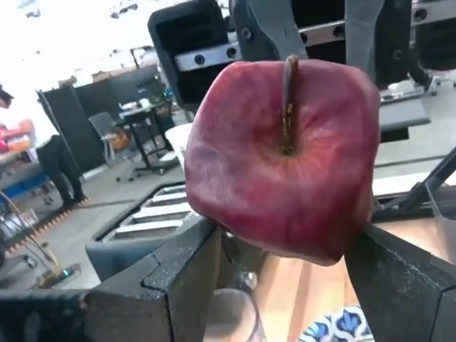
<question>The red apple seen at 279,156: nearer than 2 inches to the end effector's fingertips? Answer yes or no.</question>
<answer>Yes.</answer>
